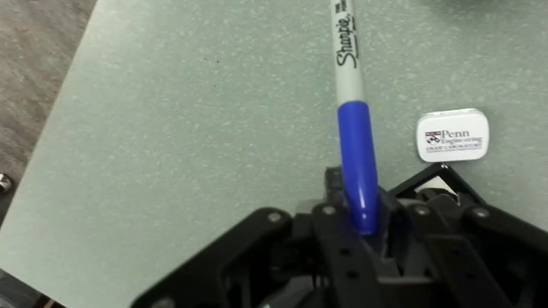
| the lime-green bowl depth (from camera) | not visible |
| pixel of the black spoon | black spoon not visible |
| depth of the small white tin | 34 cm |
| pixel of the Sharpie marker | 348,53 |
